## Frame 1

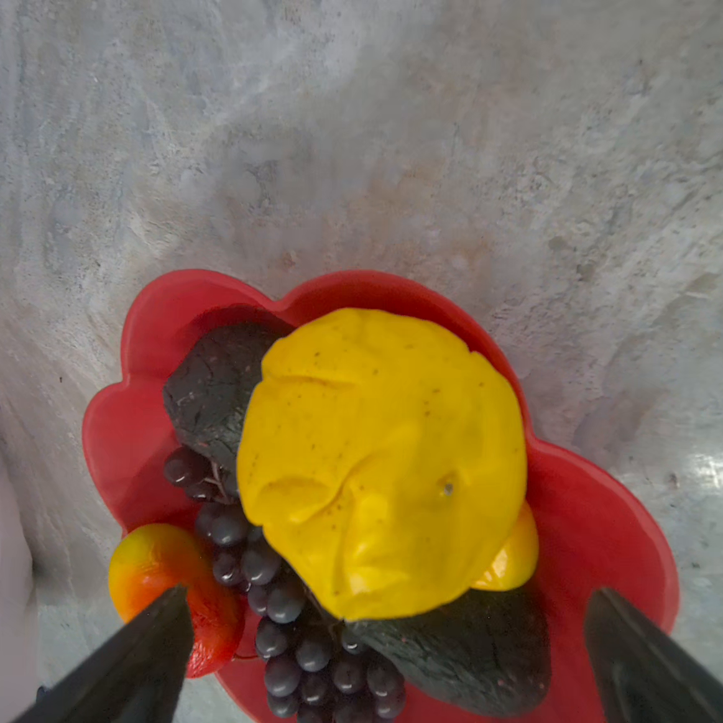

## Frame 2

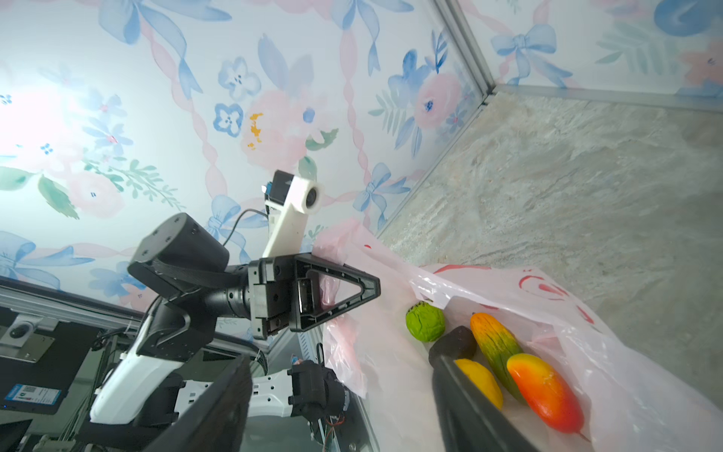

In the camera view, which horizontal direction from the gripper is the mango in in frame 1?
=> Left.
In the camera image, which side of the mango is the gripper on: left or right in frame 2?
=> Left.
